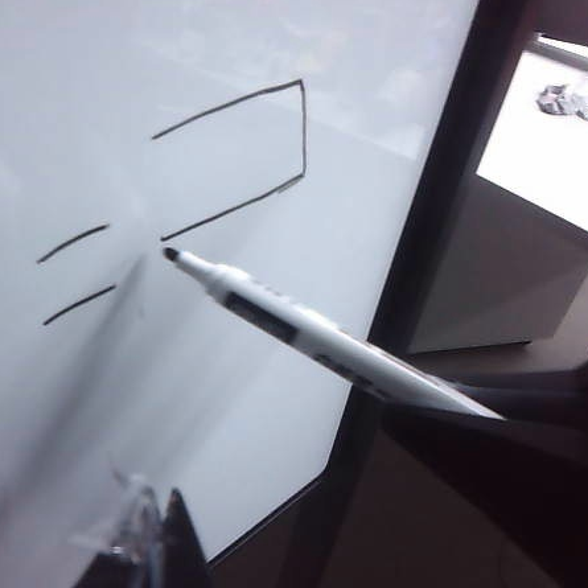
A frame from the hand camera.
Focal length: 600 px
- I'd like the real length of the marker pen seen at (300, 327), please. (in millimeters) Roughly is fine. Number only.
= 118
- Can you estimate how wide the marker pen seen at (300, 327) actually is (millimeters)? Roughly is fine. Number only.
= 14
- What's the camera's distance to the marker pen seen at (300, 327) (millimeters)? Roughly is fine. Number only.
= 207
